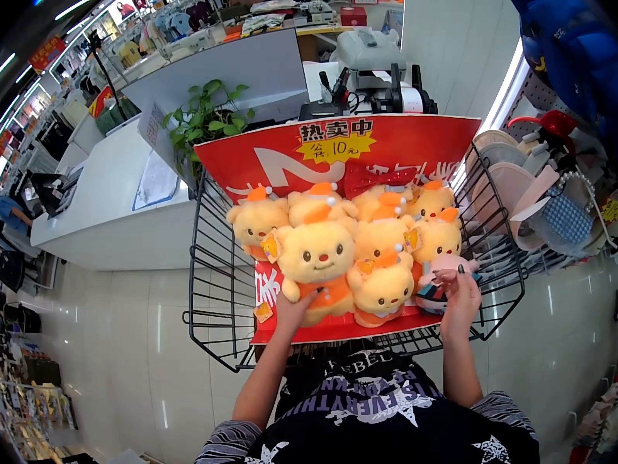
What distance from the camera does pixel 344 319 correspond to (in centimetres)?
61.6

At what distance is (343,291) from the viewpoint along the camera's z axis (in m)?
0.479

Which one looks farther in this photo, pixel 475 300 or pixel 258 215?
pixel 258 215

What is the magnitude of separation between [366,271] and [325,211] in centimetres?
15.9

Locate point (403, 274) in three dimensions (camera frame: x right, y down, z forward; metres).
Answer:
(0.198, 0.088, 0.468)

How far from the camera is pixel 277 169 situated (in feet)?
1.626

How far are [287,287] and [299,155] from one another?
0.251 metres

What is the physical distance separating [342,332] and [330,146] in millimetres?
446

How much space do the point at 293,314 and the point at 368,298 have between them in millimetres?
162

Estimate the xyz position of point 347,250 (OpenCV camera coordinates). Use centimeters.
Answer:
(7.0, 3.4, 42.9)

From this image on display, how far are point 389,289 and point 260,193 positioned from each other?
0.356 metres

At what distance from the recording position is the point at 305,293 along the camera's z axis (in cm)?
43.0

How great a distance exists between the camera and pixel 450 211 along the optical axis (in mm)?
510

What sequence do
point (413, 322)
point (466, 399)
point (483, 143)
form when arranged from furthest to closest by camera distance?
point (413, 322)
point (483, 143)
point (466, 399)

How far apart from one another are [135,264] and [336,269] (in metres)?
1.049

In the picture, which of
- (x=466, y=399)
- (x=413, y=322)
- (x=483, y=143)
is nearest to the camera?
(x=466, y=399)

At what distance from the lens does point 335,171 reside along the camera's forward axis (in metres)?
0.576

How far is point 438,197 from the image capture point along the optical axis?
53.9 centimetres

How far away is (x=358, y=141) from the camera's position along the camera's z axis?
1.388 feet

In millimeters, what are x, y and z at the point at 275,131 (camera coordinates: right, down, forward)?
(-59, -176, 389)

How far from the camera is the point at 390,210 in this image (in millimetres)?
515

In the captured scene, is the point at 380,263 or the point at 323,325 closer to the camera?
the point at 380,263
